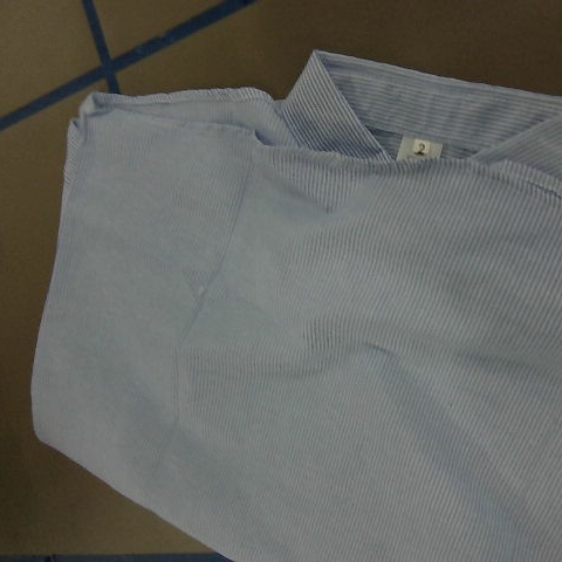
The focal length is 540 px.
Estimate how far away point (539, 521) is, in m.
0.319
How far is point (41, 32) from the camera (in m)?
0.419
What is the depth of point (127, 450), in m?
0.432
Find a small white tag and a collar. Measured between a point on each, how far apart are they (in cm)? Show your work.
Small white tag: pixel (420, 149), depth ≈ 32.8 cm
Collar: pixel (342, 96), depth ≈ 33.6 cm
Offset in the image plane ≈ 5.9 cm
Depth offset = 33.6 - 32.8 = 0.8 cm
Total distance = √(offset in the image plane² + depth offset²) = √(5.9² + 0.8²) = 6.0 cm
